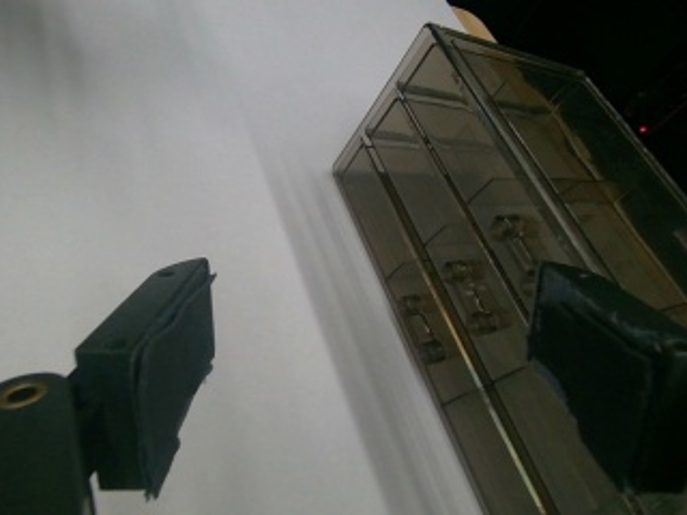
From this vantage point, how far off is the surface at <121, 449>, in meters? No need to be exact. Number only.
0.06
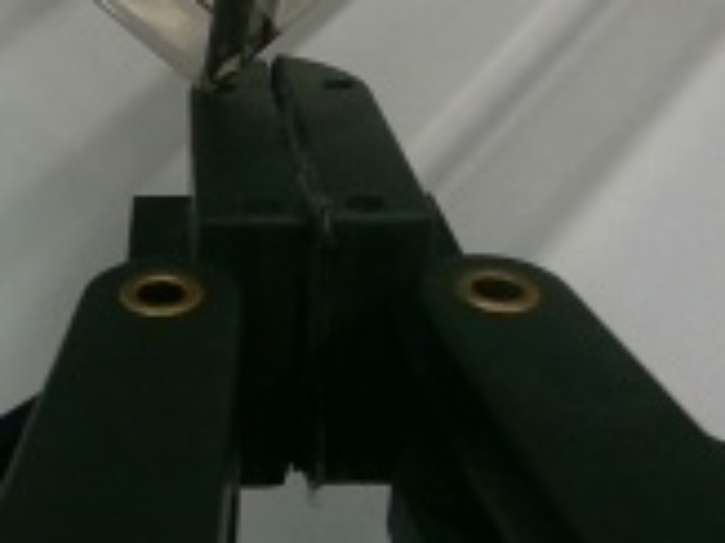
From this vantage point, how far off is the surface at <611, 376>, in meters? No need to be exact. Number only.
0.07
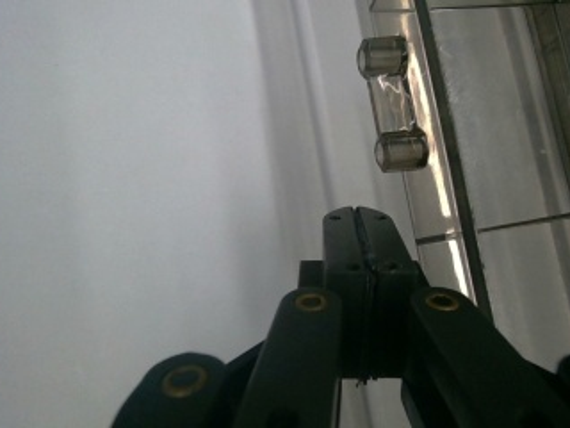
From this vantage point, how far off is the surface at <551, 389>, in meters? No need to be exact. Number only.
0.05
